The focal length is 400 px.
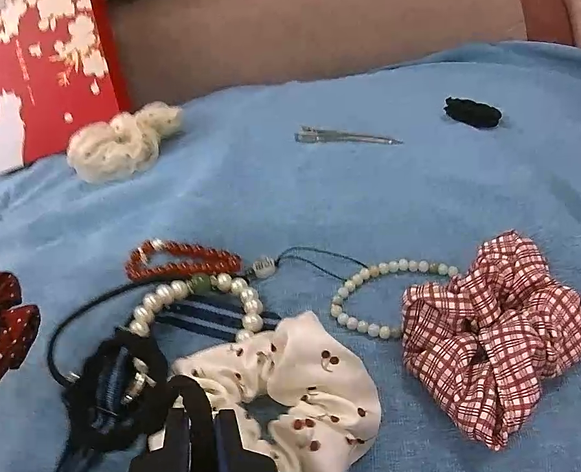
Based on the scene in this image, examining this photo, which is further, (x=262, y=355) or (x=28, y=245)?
(x=28, y=245)

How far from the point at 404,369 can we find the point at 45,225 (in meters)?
0.302

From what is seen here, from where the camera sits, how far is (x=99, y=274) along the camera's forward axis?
0.802 feet

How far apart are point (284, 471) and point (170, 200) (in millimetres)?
221

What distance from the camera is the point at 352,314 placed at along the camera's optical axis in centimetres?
19.3

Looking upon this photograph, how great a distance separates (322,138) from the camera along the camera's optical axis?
0.319 metres

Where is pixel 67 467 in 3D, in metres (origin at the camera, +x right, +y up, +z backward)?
(-0.098, -0.103, -0.137)

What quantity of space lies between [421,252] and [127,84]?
1.519ft

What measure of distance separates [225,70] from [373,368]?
0.439 meters

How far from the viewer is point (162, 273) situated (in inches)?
8.67

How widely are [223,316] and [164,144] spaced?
23.7cm

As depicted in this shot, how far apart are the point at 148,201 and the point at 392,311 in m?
0.205

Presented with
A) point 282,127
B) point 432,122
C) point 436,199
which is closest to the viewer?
point 436,199

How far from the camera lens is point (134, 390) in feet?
0.537

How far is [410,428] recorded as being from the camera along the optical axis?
0.144 meters

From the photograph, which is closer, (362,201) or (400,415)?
(400,415)

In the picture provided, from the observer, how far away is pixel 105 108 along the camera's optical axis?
422mm

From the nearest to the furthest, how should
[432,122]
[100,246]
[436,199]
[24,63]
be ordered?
[436,199] → [100,246] → [432,122] → [24,63]

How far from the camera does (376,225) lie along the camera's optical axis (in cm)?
23.5

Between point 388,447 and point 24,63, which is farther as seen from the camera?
point 24,63

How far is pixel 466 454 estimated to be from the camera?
13.0 cm

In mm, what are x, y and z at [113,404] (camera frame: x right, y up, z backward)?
(-79, -76, -156)

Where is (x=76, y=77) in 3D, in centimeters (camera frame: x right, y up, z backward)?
(-24.0, 20.6, -40.6)
